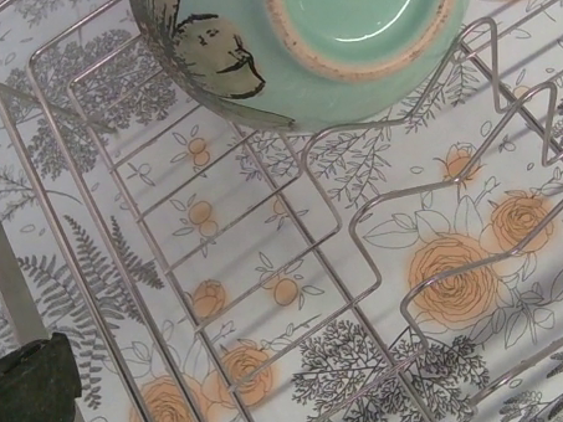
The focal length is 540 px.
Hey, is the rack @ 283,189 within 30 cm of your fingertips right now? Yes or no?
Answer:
yes
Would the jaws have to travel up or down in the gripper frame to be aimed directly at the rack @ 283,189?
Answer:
down
